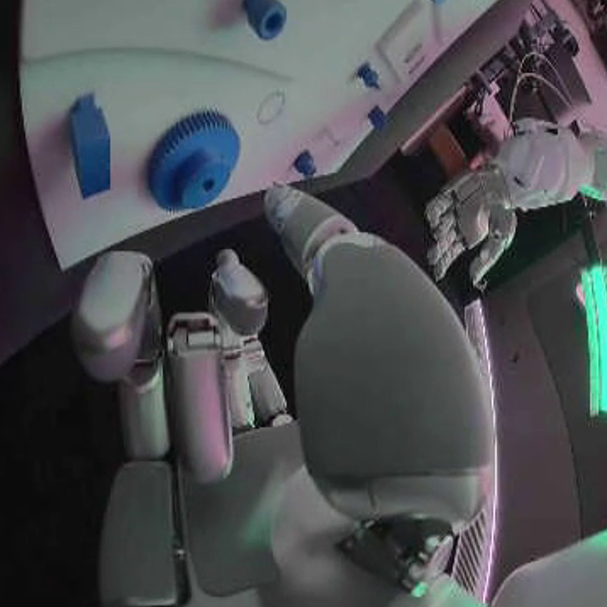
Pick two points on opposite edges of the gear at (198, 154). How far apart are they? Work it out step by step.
True size ≈ 5.7 cm
Edges: (162, 208), (223, 118)
Apparent size = sqrt((223 - 162)^2 + (208 - 118)^2) = 109 px
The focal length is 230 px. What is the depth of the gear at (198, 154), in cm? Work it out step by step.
Depth = focal length * true size / apparent size = 230 * 5.7 / 109 = 12.0 cm
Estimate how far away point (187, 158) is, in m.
0.112
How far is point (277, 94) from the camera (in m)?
0.130
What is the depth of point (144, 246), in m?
0.173
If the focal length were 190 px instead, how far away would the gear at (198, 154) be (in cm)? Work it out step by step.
Depth = focal length * true size / apparent size = 190 * 5.7 / 109 = 9.9 cm
